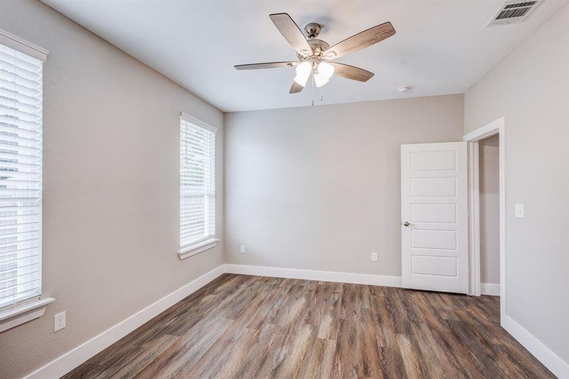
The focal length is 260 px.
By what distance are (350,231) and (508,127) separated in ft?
7.33

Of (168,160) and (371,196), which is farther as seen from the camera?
(371,196)

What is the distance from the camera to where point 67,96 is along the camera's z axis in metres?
2.04

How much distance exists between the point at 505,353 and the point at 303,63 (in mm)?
2935

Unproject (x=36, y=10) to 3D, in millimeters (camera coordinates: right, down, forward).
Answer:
(-1737, -1253, 1849)

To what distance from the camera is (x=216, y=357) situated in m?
2.20

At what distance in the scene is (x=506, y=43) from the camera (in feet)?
7.85

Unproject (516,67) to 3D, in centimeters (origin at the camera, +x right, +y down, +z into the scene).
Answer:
(217, -115, 248)

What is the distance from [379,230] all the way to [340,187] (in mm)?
851

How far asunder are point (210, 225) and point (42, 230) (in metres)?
2.36

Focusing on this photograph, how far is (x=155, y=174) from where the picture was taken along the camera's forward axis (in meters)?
2.95

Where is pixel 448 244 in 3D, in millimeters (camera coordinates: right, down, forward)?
(2190, 731, 3537)

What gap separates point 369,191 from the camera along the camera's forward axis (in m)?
3.95

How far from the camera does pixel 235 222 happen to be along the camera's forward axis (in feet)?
14.7

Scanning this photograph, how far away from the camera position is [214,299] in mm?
3373

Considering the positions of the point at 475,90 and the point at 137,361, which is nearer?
the point at 137,361

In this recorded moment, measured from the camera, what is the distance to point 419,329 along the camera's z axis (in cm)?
262

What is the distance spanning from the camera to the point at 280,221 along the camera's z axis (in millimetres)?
4297

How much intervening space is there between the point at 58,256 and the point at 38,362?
713 mm

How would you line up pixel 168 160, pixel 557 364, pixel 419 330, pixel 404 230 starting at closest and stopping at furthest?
pixel 557 364 < pixel 419 330 < pixel 168 160 < pixel 404 230

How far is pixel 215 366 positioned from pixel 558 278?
271cm

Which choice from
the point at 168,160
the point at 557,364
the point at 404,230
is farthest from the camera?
the point at 404,230
